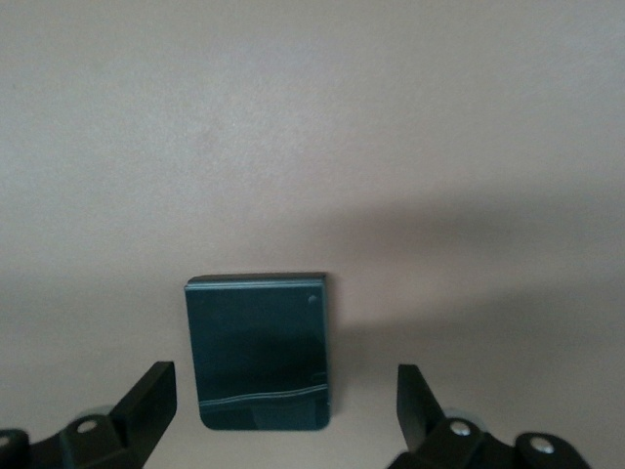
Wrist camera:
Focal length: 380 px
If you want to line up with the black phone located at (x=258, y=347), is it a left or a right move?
left
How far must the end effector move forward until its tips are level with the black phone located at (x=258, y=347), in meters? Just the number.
0.033
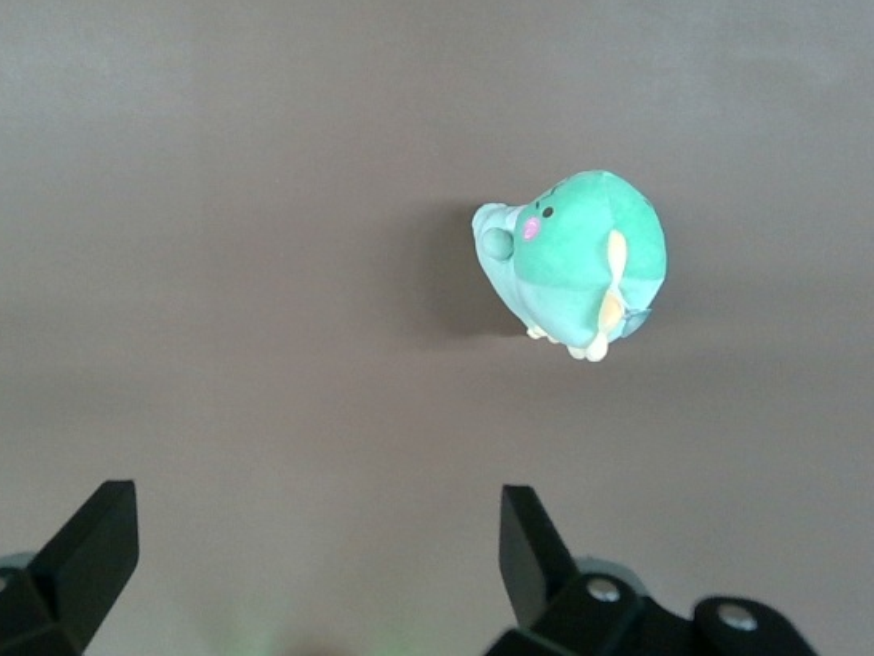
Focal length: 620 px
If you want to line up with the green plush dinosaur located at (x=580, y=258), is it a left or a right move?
right
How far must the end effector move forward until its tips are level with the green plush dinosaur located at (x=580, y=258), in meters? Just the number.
0.252
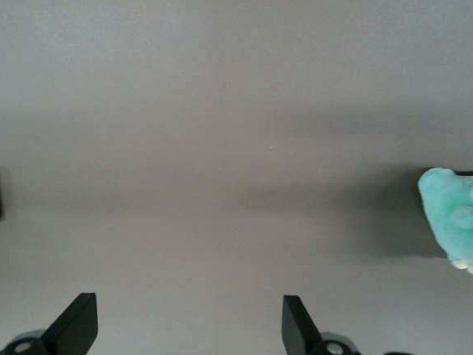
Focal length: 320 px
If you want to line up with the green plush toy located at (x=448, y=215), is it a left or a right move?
right
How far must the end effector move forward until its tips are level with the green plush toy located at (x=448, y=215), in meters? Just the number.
0.169
